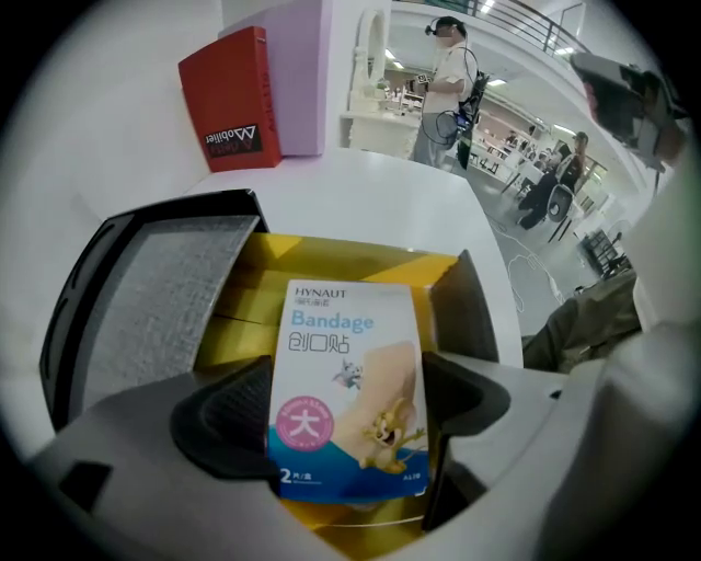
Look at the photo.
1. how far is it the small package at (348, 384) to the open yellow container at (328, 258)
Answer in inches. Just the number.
3.3
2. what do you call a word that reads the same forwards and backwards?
a palindrome
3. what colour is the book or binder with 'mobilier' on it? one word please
red
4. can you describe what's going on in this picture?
a gripper with black fingers is holding a box of bandages over an open box with a yellow inside, on a white surface. a red book or binder and a light purple one stand against the wall behind it. in the background there are people in a bright room, one of them wearing a headset.
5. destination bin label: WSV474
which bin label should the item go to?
bin WSV474
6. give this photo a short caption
a gripper holds a bandage box with cartoon characters on it above an open box.
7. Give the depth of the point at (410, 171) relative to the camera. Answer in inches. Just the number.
11.2
